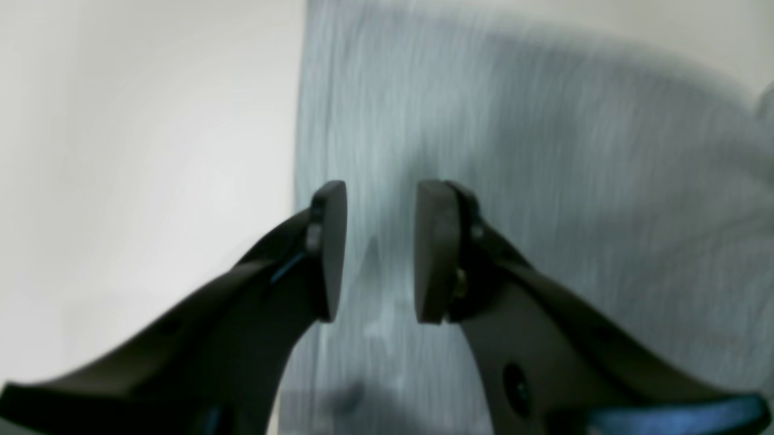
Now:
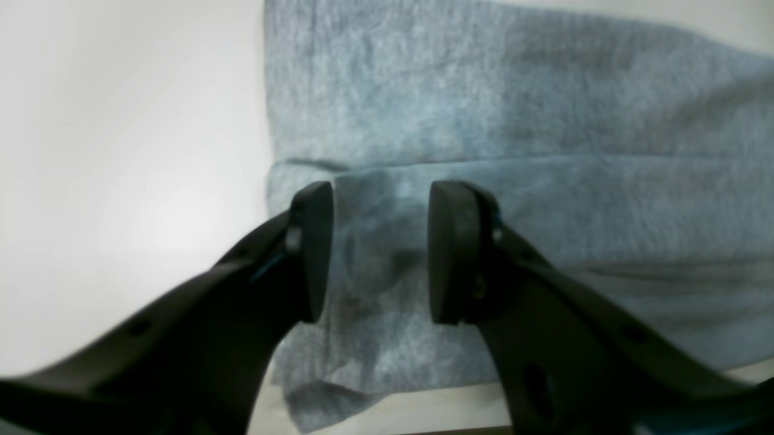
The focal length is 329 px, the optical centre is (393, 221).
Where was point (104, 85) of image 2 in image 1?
hidden
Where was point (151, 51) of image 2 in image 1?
hidden
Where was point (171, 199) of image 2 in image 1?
out of view
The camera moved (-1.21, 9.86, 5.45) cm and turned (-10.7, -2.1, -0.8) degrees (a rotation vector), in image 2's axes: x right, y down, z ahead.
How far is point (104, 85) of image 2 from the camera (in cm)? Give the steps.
In image 1: hidden, so can't triangulate
Depth ≈ 14.5 cm
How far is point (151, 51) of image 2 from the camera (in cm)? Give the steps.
In image 1: hidden, so can't triangulate
Depth ≈ 14.6 cm
